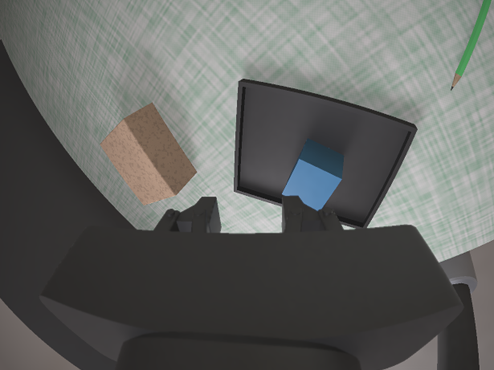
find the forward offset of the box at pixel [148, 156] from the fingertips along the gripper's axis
11.7 centimeters
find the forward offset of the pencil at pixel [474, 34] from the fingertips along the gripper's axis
4.6 centimeters
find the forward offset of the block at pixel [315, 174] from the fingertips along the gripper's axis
6.6 centimeters
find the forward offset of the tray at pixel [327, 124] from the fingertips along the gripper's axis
9.8 centimeters
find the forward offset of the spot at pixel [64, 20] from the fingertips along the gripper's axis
20.6 centimeters
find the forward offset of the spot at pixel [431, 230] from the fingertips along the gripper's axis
6.7 centimeters
